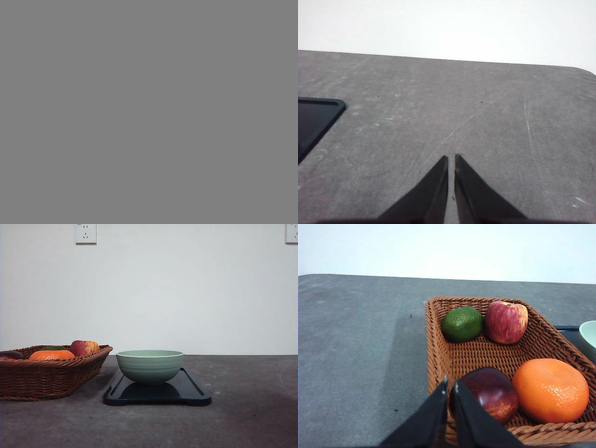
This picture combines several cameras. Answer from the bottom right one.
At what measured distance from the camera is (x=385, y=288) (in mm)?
606

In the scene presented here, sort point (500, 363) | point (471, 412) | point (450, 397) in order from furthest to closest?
1. point (500, 363)
2. point (450, 397)
3. point (471, 412)

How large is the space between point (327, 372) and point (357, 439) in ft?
0.41

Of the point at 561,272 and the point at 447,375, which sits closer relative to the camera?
the point at 447,375

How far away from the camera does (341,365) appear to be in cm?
31.6

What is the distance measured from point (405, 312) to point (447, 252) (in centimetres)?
30.3

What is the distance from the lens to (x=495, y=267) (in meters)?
0.73

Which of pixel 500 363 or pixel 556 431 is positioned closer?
pixel 556 431

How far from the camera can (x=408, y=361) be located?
33.6cm

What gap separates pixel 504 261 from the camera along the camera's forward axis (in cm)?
71.9

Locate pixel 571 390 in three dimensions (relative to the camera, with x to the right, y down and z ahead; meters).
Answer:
(0.116, 0.053, 0.208)

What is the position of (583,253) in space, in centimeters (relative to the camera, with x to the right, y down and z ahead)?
(45.0, -28.5, 73.4)

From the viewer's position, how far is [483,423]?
3.16 inches

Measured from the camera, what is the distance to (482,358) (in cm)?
33.5

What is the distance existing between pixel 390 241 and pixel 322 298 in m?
0.27

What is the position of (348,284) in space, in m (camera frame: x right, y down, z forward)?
(-0.300, -0.147, 0.612)

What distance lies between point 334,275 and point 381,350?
453 millimetres

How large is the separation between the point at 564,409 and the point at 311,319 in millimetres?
459

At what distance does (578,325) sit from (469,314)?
0.30 meters

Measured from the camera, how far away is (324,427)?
0.23 metres

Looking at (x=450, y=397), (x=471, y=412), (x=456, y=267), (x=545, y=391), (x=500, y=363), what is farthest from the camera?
(x=456, y=267)

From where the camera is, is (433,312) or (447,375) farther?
(433,312)

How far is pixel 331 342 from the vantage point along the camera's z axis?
36.3cm
